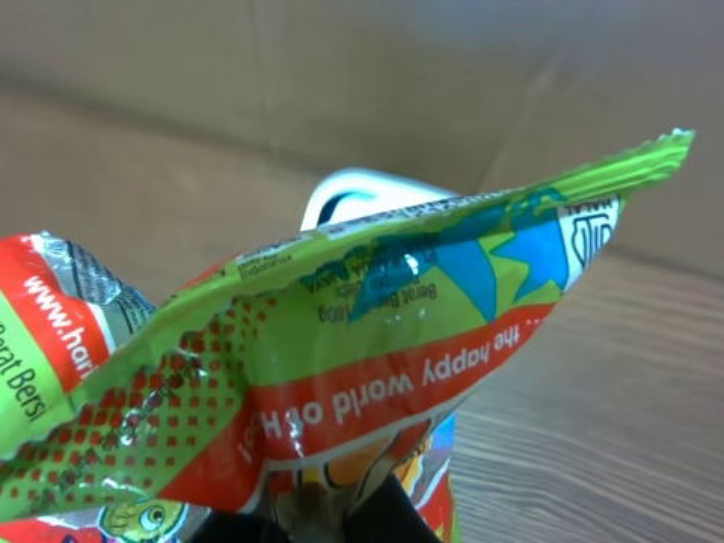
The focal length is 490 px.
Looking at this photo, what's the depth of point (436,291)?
Relative to the camera, point (436,291) sits at a depth of 0.08m.
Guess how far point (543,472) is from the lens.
Along the camera's viewing axis, point (543,472) is 0.28m out.
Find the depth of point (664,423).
In this image, the depth of point (664,423) is roughly 0.30m.
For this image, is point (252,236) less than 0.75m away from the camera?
yes
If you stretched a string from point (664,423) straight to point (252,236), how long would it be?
The vector from point (664,423) to point (252,236) has a length of 0.27m.
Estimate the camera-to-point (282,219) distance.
The estimated depth of point (282,219) from the camera is 0.31m.
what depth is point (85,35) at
Point (85,35) appears at a camera distance of 0.31m.
